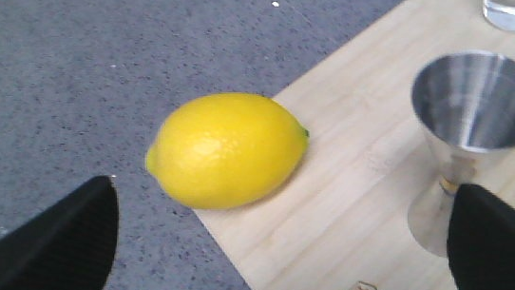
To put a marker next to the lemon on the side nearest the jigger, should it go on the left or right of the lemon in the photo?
Right.
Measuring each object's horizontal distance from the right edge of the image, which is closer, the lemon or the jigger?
The jigger.
